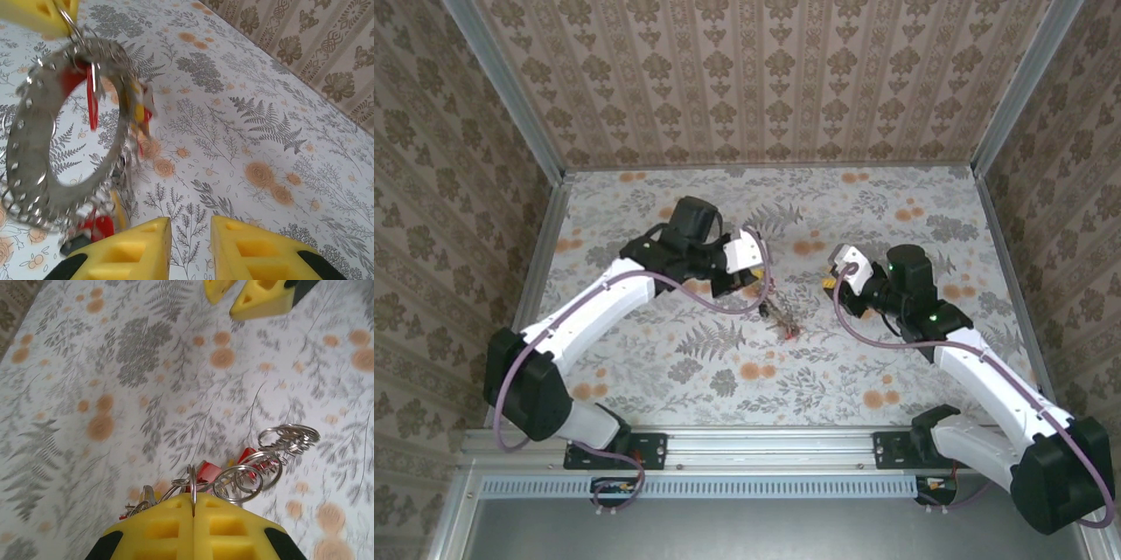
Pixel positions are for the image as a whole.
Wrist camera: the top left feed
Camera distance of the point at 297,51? The depth is 53.1 centimeters.
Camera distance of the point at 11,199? The depth is 12.3 centimeters.
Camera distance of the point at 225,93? The depth is 43.6 centimeters.
